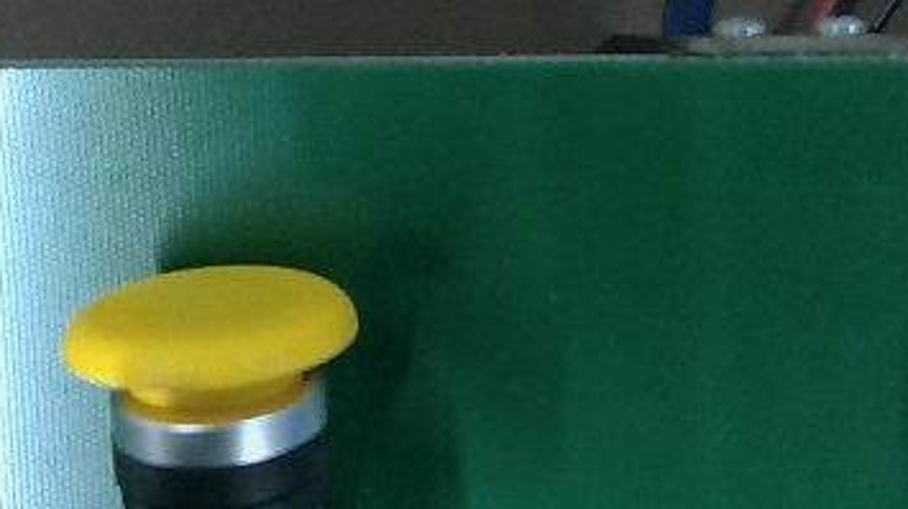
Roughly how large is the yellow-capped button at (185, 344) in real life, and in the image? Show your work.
Actual size ≈ 3.7 cm
Edge pixels: (65, 344), (349, 344)
Size in pixels = 349 − 65 = 284 px
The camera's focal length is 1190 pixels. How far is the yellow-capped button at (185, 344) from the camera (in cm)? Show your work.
Depth = focal length × actual size ÷ size in pixels = 1190 × 3.7 ÷ 284 = 15.5 cm
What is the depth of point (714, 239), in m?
0.17
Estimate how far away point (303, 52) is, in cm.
24.4
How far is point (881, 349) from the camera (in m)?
0.17
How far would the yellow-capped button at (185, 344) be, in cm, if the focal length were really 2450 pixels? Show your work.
Depth = focal length × actual size ÷ size in pixels = 2450 × 3.7 ÷ 284 = 31.9 cm
